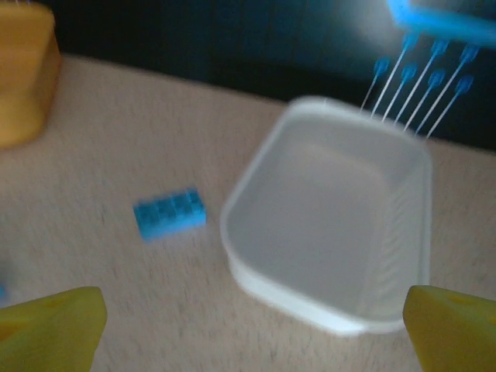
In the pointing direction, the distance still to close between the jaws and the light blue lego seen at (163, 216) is 17 centimeters.
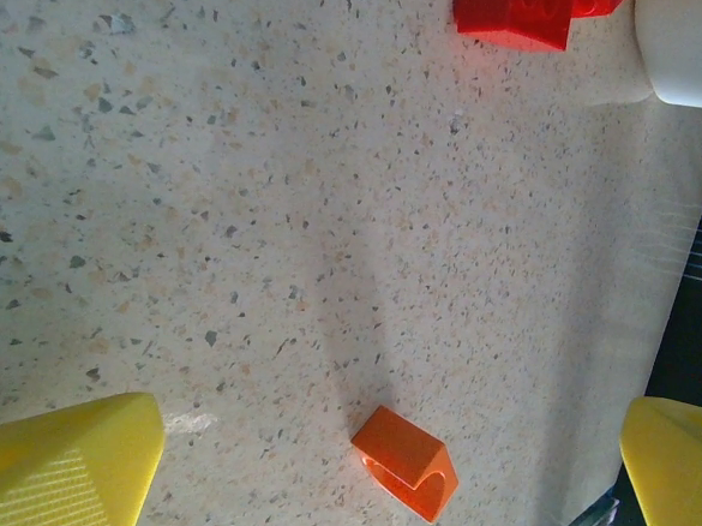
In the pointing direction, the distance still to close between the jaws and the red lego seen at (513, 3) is 10 centimeters.
